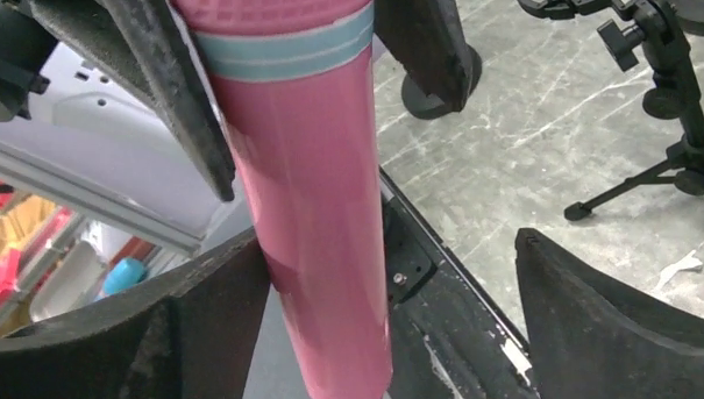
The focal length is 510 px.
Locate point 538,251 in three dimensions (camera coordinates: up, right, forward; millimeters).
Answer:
(-13, 45, 118)

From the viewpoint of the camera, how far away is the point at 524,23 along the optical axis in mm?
564

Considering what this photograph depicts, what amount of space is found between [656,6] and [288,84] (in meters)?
0.225

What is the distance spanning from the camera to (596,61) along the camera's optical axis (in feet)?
1.549

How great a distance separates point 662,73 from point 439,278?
0.942ft

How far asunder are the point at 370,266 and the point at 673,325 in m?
0.071

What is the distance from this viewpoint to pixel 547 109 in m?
0.488

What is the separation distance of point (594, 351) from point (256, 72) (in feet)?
0.242

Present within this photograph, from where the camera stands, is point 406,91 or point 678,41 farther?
point 406,91

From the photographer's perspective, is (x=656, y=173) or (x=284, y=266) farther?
(x=656, y=173)

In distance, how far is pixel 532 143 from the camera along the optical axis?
0.482 m

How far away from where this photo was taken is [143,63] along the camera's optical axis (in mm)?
83

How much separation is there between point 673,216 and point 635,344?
0.363 meters

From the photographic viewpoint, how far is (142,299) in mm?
96

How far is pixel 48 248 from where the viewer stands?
3.914 ft

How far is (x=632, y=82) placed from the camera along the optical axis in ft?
1.429

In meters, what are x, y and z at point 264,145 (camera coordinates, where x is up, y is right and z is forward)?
(0.010, -0.016, 0.099)

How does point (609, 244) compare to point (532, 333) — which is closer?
point (532, 333)

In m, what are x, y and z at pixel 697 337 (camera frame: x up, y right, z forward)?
(-0.019, 0.048, 0.065)

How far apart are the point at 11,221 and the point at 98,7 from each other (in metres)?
1.610

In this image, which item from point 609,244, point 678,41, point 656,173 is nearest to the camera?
point 678,41

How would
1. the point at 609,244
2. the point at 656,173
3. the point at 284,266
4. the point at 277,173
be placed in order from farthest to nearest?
the point at 609,244, the point at 656,173, the point at 284,266, the point at 277,173

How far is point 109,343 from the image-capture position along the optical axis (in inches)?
3.00
